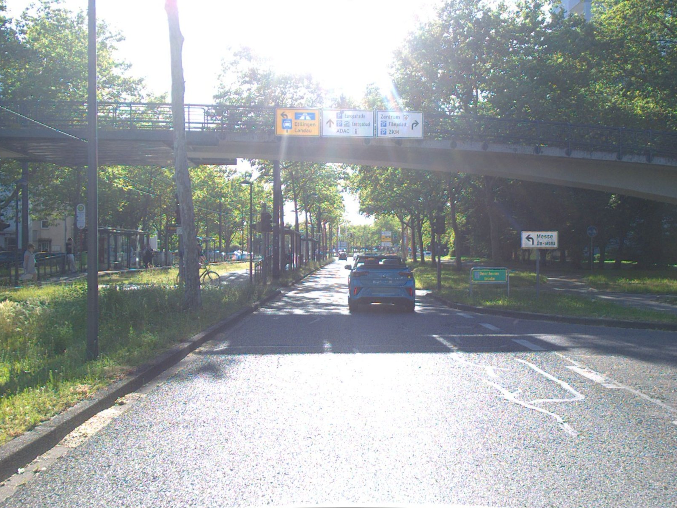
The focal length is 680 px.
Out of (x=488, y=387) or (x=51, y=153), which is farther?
(x=51, y=153)

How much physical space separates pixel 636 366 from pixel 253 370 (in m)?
5.07

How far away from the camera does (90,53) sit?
8.62 meters

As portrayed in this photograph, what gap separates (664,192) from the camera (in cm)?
2836

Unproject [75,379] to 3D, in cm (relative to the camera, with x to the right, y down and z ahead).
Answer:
(-272, 124, 712)

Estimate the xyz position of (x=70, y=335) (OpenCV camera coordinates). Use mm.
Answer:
(-3696, 1076, 9499)

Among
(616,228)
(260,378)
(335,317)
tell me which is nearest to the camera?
(260,378)

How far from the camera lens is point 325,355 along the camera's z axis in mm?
9978

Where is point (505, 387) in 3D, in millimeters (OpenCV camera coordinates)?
(1885, 1440, 7690)

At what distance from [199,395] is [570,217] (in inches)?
1981

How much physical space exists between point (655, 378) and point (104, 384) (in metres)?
6.36

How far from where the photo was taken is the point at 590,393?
24.3ft

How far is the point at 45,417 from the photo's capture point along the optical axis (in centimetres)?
559

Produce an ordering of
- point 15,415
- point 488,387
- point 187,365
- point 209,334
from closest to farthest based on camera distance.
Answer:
point 15,415
point 488,387
point 187,365
point 209,334

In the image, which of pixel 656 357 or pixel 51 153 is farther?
pixel 51 153

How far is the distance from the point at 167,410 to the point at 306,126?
65.2ft

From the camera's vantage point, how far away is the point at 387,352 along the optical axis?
1019cm

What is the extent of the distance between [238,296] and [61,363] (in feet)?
35.5

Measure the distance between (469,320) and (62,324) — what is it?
8614 mm

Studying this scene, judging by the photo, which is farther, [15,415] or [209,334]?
[209,334]

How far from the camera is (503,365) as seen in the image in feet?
29.7

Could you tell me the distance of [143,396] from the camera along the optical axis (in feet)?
23.6

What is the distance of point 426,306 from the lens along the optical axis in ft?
65.7
